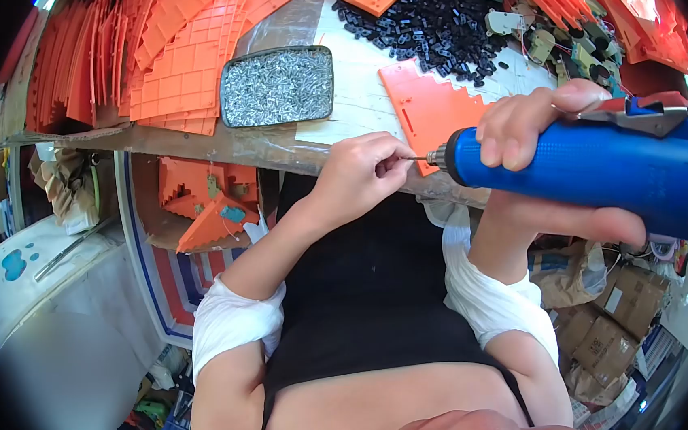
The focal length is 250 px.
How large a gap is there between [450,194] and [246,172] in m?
0.443

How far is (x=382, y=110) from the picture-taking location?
0.271 m

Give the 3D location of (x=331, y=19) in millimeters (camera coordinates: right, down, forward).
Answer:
(-19, -240, 236)

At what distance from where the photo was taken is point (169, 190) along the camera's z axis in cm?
55.3

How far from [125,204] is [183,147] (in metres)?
0.611

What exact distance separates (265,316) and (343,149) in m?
0.207

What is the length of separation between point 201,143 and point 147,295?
82.6 cm

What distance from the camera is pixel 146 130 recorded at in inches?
10.20

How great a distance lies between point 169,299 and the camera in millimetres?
843

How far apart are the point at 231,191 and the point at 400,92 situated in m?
0.466

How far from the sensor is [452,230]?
40.4 centimetres

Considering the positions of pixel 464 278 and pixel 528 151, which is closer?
pixel 528 151

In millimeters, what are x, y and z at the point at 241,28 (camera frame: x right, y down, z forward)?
(-128, -225, 220)

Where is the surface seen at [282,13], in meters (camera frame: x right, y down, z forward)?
(-0.083, -0.255, 0.232)

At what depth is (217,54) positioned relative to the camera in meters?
0.224

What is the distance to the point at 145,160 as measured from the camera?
58.5cm

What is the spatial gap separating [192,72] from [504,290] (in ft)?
1.475

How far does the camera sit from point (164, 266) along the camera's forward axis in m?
0.831

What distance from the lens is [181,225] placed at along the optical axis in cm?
68.2
